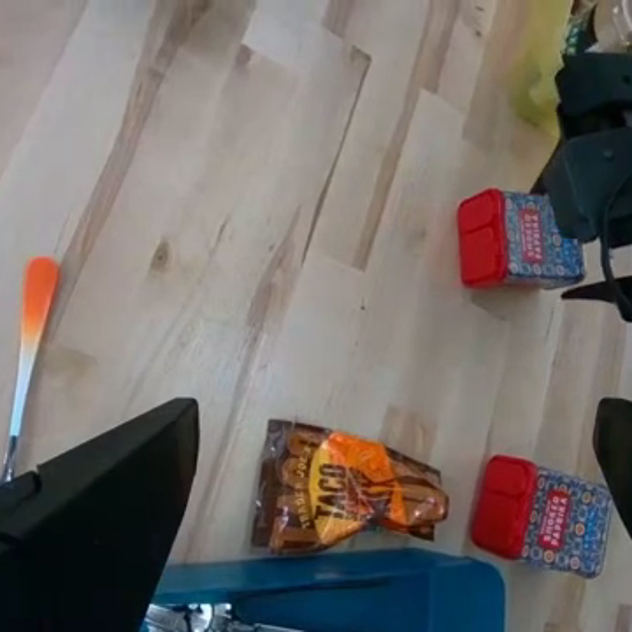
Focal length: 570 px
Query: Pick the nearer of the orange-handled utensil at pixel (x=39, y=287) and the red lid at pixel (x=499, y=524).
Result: The orange-handled utensil, by the look of it.
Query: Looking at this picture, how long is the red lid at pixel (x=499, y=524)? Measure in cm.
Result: 6.4 cm or so.
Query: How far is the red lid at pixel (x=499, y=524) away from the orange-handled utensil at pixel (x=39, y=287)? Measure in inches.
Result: Approximately 12.6 in.
